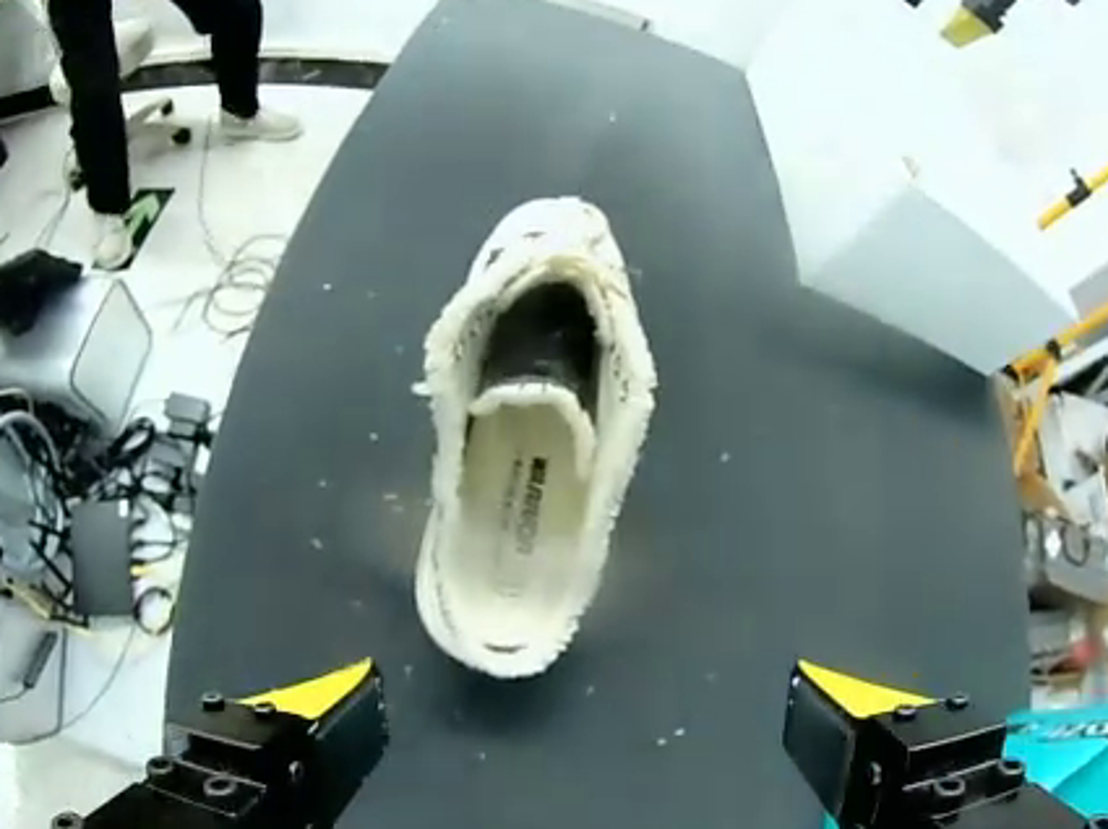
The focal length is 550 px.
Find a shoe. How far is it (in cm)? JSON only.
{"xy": [540, 379], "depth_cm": 21.5}
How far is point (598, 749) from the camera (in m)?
0.26
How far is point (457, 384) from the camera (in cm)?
20.2
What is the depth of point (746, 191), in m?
0.44
